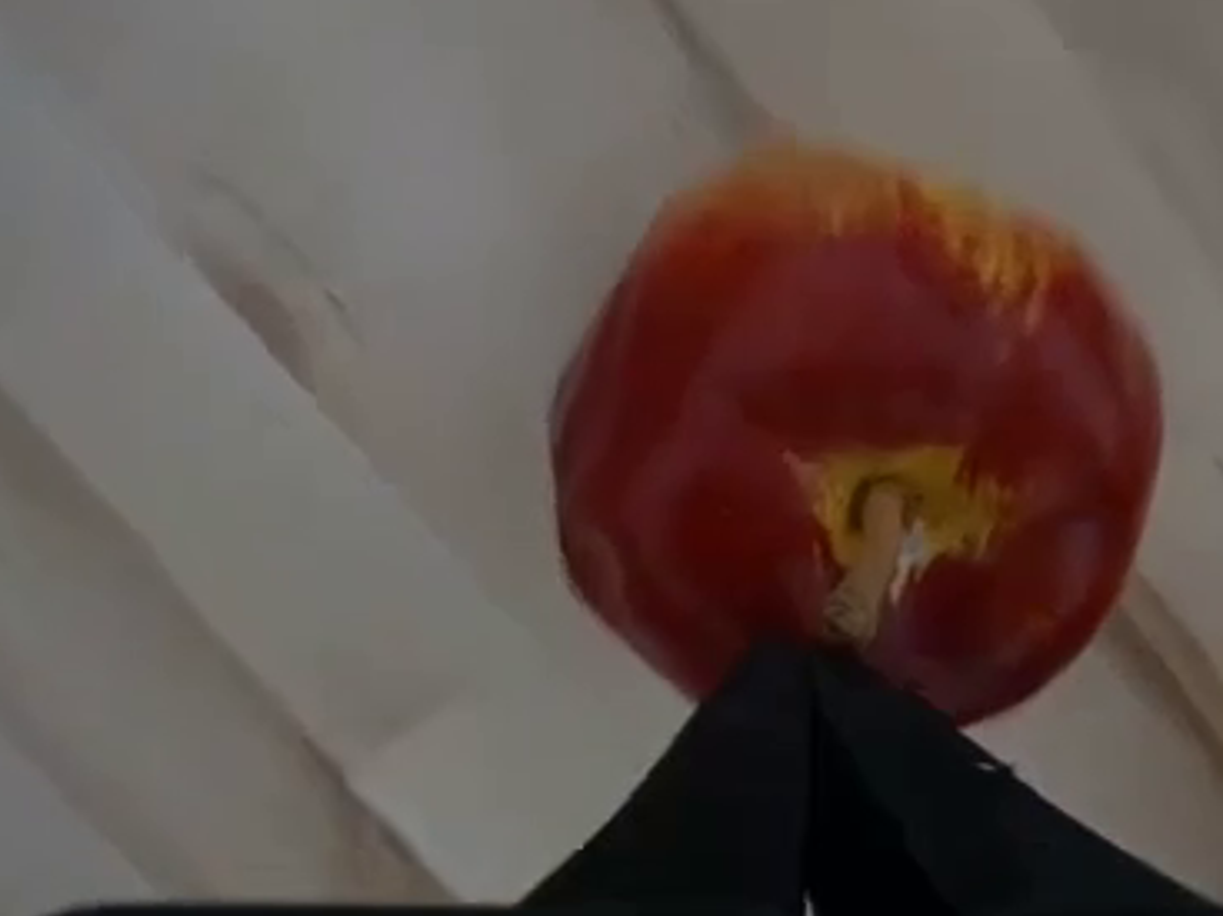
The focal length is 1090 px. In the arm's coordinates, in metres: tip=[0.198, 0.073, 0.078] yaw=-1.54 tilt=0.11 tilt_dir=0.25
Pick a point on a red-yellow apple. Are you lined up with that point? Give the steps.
Red-yellow apple: at (858, 421)
Spot straight below the gripper: (773, 472)
Gap right in the image ≈ 0.006 m
Gap up in the image ≈ 0.024 m
Image right, in the arm's axes = (cos(yaw), sin(yaw)) = (cos(-1.54), sin(-1.54)) = (0.031, -1.000)
Image up, in the arm's axes = (-sin(yaw), cos(yaw)) = (1.000, 0.031)
Move = gap right × image right + gap up × image up = 0.006 × (0.031, -1.000) + 0.024 × (1.000, 0.031) = (0.024, -0.005) m
Goal = tip + move = (0.198, 0.073) + (0.024, -0.005) = (0.222, 0.068) m
Length of the move = √(0.024² + (-0.005)²) = 0.025 m
Lined up (within 0.02 m)? 0.025 ≥ 0.02, so no
